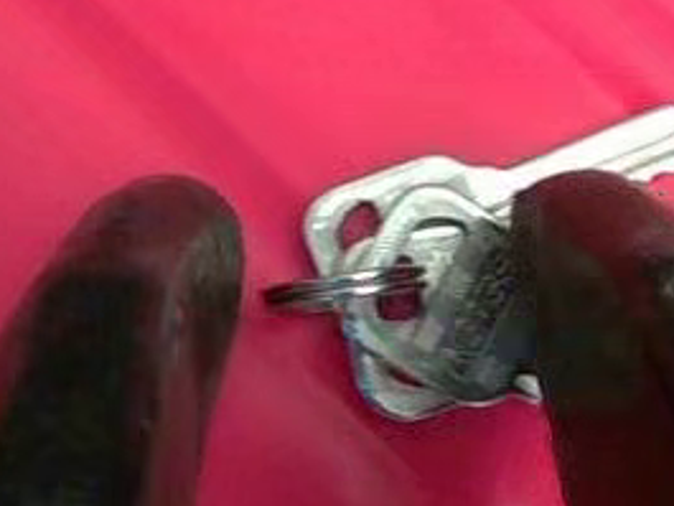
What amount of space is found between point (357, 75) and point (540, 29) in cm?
2.3

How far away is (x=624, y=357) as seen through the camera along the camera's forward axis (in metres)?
0.071

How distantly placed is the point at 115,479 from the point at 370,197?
56 mm

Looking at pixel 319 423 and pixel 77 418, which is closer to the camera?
pixel 77 418

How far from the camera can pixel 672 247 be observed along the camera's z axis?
77mm

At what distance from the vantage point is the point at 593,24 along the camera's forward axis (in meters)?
0.120

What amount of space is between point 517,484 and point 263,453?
2.6cm

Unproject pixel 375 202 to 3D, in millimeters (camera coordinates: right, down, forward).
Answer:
(4, -6, 110)

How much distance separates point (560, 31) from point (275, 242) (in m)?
0.042

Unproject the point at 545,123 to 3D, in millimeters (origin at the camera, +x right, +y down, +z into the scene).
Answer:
(24, -15, 116)

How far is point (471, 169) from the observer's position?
0.111 m

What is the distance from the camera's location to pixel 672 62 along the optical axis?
0.392 feet

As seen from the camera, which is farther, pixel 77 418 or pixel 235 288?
pixel 235 288

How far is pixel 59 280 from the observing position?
2.86 inches

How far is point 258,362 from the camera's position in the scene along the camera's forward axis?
107 millimetres

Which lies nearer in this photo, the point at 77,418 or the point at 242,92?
the point at 77,418

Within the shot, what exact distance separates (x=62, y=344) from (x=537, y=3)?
0.251ft

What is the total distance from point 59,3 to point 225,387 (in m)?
0.048

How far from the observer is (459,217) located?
0.109 meters

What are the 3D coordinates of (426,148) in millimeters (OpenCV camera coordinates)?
(10, -12, 114)

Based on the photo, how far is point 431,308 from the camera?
0.106m
